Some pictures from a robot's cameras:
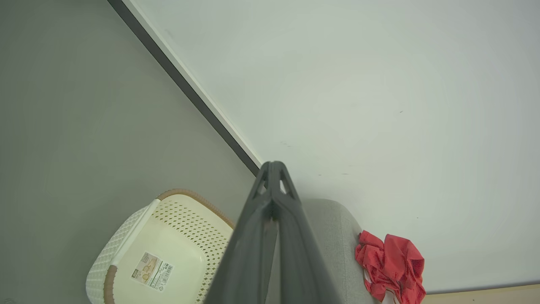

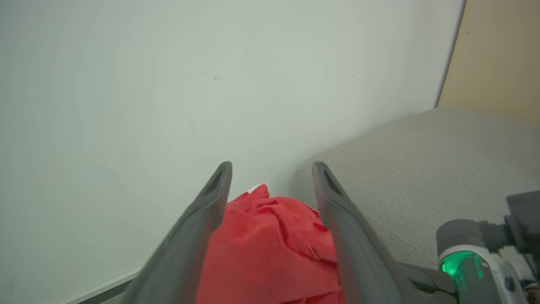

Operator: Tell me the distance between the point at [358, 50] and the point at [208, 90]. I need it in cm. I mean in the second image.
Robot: roughly 60.9 cm
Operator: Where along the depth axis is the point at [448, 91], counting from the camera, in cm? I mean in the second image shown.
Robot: roughly 121.1 cm
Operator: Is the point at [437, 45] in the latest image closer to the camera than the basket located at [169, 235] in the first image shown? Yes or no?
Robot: no
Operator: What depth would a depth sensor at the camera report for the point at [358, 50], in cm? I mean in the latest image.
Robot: roughly 77.7 cm
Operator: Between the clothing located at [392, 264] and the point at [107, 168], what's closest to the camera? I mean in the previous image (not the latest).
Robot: the point at [107, 168]
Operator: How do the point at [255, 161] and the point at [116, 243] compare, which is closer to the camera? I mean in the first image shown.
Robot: the point at [116, 243]
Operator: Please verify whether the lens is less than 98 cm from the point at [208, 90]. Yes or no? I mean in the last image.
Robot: yes
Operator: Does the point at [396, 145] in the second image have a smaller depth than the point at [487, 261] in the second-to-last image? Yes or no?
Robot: yes
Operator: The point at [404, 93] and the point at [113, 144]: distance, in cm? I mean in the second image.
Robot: roughly 129.6 cm
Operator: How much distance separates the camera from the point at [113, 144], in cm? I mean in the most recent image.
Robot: roughly 46.7 cm
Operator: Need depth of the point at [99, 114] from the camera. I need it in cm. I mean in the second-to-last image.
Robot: roughly 44.1 cm
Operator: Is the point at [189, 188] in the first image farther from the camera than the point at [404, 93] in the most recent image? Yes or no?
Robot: no
